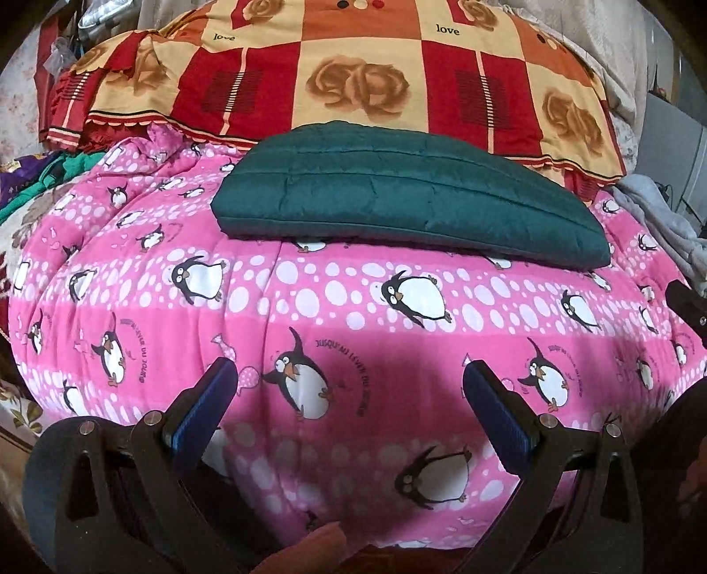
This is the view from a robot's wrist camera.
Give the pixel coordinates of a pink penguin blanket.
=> [336, 318]
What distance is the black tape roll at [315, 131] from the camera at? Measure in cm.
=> I can't find the black tape roll in this picture.
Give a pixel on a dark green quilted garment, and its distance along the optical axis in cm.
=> [398, 199], 21.4 centimetres
